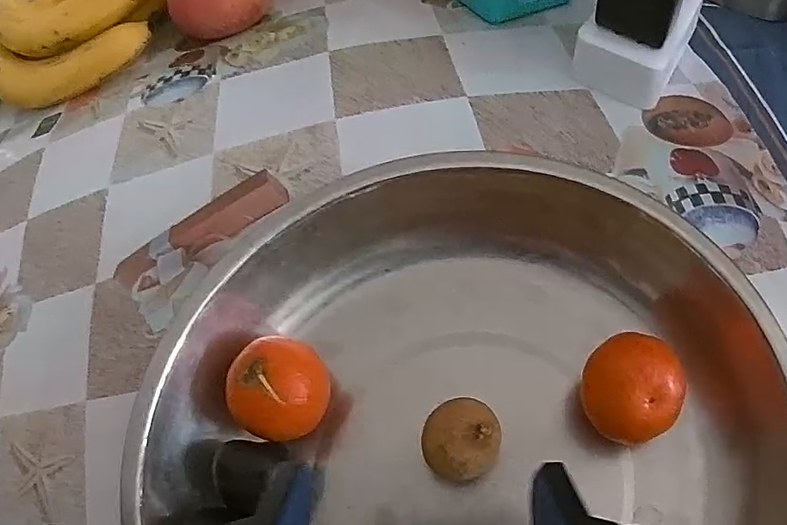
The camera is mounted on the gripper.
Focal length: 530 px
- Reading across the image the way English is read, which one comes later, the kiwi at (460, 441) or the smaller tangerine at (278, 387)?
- the kiwi
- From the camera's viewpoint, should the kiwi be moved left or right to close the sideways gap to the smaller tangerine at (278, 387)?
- left
